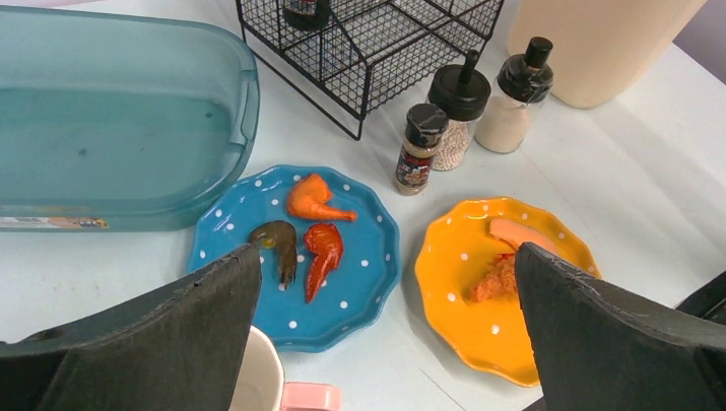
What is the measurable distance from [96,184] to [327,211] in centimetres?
24.1

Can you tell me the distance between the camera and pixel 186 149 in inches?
19.68

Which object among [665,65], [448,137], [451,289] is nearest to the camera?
[451,289]

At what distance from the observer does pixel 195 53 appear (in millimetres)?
507

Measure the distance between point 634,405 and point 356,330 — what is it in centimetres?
32.6

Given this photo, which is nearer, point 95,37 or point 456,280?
point 456,280

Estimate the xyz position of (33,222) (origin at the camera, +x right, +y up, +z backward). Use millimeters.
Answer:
(-281, -15, -390)

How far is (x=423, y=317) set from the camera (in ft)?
1.369

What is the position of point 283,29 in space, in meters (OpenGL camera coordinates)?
(-0.108, 0.241, -0.602)

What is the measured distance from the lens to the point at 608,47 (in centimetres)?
51.3

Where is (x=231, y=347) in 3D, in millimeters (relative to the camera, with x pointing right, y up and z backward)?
(-36, -39, -124)

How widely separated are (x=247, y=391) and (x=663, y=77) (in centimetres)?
74.8

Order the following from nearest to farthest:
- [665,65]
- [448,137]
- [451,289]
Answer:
[451,289] → [448,137] → [665,65]

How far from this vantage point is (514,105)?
47.8 centimetres

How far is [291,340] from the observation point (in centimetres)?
38.7

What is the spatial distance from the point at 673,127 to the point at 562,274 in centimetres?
65.3

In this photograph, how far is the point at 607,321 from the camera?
8.2 centimetres

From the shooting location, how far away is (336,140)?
0.528 metres

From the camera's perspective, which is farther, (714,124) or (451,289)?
(714,124)

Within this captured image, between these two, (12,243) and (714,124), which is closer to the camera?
(12,243)

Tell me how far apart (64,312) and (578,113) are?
25.15 inches

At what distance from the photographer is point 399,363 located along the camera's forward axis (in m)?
0.392

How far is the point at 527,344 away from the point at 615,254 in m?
0.169
